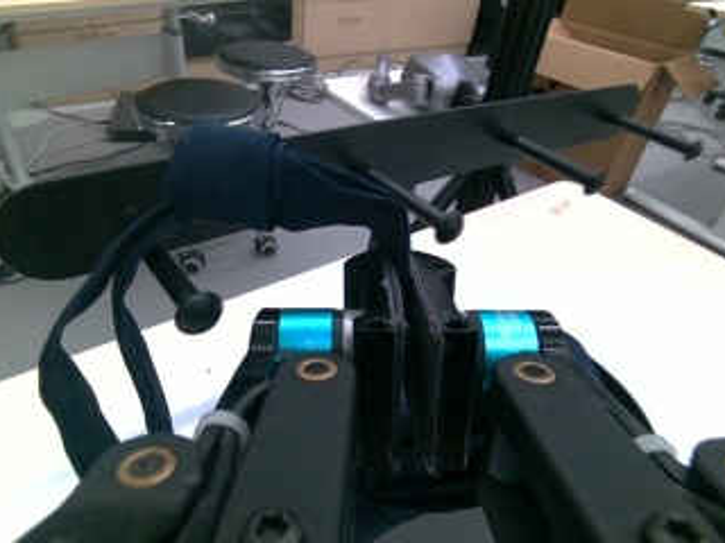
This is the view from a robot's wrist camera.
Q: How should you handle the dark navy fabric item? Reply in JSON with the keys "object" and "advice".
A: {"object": "dark navy fabric item", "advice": "Move it slowly and keep its loose loops from snagging on the pegs or your gripper."}
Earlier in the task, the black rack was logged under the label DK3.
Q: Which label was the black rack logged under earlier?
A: The black rack was logged under the label DK3.
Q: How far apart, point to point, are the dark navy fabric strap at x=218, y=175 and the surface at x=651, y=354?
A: 14.7 in
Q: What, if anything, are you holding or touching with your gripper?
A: You are holding part of a dark navy fabric item between your jaws.
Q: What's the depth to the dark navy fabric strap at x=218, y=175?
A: 3.4 in
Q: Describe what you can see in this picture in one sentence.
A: A black gripper and a dark navy fabric item are in front of a long black rack with pegs above a light-coloured table, with stools and a cardboard box in the background.
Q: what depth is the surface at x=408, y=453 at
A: 3.5 in
